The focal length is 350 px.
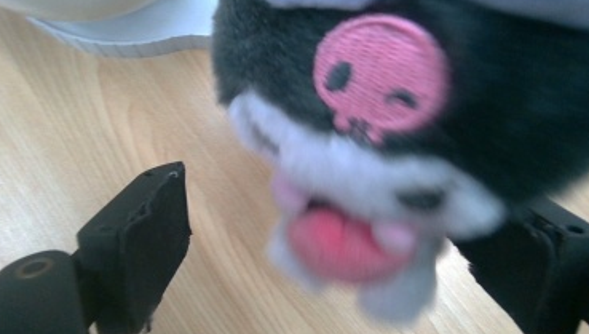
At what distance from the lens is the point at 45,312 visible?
52mm

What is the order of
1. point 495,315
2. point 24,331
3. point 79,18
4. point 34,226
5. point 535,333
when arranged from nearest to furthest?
1. point 24,331
2. point 535,333
3. point 79,18
4. point 34,226
5. point 495,315

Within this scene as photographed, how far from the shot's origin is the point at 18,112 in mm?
188

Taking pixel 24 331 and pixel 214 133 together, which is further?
pixel 214 133

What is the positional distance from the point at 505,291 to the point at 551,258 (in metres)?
0.016

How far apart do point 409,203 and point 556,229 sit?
0.027 m

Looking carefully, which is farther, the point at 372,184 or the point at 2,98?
the point at 2,98

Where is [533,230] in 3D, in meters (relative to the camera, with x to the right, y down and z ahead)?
(0.048, 0.013, 0.070)

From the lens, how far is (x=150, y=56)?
199 mm

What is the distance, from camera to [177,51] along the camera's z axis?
0.201 metres

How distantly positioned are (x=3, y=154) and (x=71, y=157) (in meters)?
0.035

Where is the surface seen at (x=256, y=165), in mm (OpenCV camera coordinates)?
(-22, -1, 198)

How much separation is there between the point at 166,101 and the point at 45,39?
79 millimetres

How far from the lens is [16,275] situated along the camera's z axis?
59 mm

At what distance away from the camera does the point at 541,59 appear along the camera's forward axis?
62 millimetres

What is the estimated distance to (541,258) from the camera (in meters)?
0.068

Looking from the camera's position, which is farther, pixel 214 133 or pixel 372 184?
pixel 214 133

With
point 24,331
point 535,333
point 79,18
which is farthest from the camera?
point 79,18

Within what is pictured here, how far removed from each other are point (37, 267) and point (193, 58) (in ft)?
0.533

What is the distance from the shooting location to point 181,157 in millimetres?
194

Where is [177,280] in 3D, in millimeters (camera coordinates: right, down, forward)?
(-63, 61, 187)

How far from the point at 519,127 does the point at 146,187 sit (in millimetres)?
80

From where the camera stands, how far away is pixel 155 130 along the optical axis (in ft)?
0.638
